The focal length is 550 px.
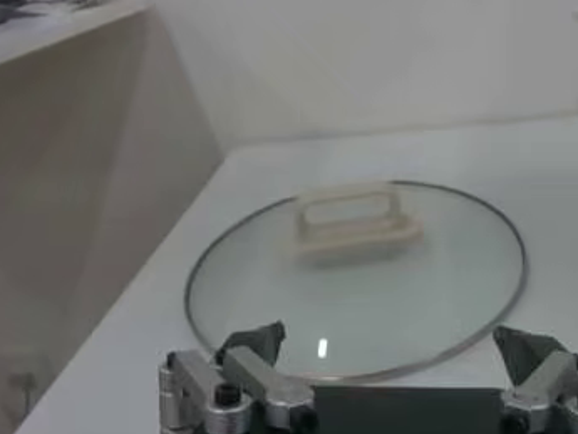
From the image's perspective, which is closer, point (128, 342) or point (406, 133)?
point (128, 342)

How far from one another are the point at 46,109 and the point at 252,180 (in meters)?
0.34

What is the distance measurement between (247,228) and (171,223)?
34.4cm

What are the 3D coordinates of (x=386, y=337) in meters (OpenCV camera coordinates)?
(0.068, 0.083, 0.378)

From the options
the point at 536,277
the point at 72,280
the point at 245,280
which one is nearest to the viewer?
the point at 536,277

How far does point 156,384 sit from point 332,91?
17.49 inches

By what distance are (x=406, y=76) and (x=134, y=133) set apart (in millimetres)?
383

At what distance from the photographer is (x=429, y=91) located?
67.8 centimetres

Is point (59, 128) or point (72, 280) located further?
point (72, 280)

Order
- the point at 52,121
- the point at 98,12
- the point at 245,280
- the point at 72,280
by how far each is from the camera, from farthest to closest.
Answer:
the point at 72,280 > the point at 52,121 > the point at 98,12 > the point at 245,280

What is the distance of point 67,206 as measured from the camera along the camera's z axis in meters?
0.89

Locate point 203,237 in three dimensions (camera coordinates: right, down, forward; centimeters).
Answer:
(-8.1, 1.9, 55.9)

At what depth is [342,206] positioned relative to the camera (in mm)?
478

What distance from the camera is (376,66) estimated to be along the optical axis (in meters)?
0.68

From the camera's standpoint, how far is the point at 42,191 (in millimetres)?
881

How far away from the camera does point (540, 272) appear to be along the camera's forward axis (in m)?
0.40

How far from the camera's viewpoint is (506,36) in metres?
0.62

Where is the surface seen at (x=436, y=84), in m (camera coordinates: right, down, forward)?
(0.186, -0.167, 0.673)

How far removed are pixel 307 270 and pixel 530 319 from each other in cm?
18.4

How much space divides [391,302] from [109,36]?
53.4cm

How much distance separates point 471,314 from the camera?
14.91 inches

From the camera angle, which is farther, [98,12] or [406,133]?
[406,133]

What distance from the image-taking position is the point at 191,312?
0.45m
